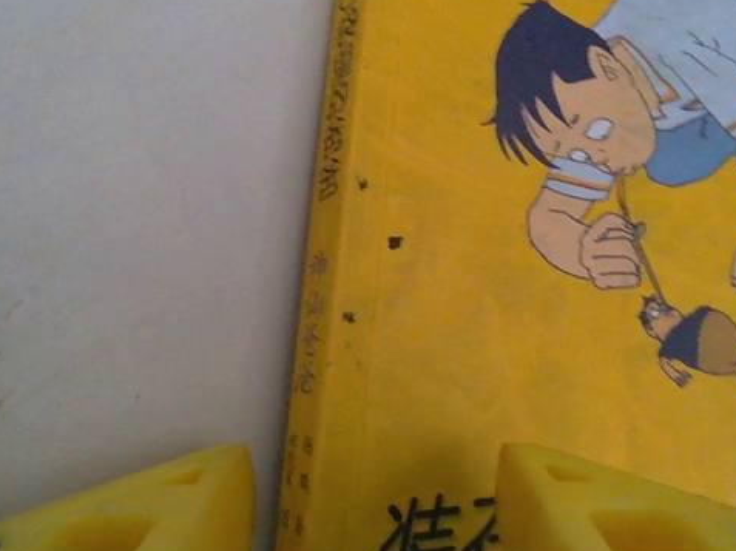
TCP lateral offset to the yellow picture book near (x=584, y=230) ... Right: 4.0cm.
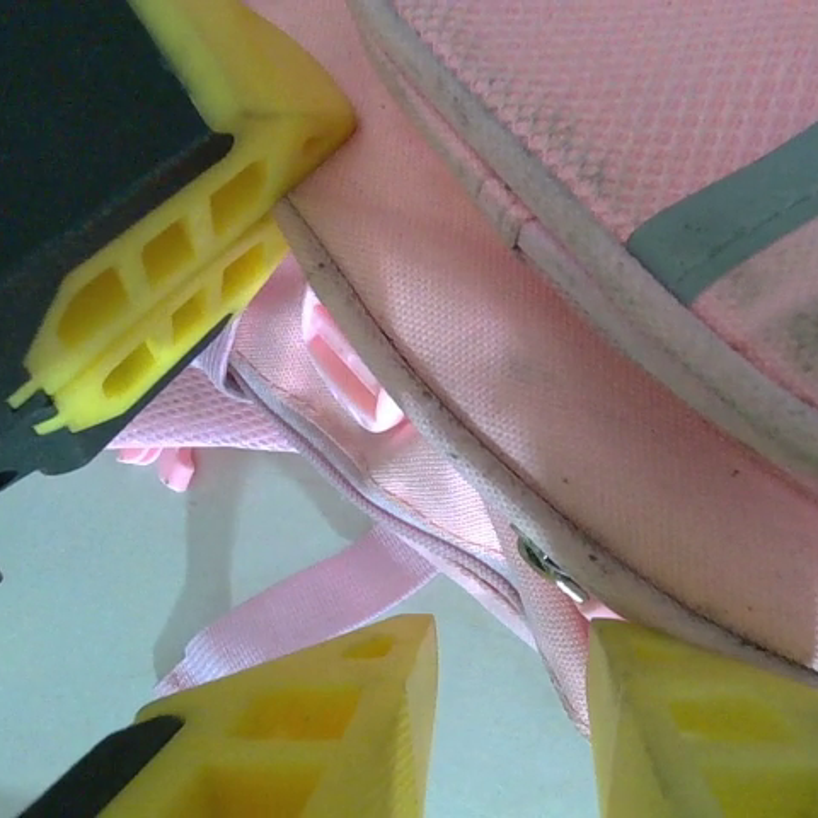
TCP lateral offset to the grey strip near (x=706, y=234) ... Right: 2.2cm.
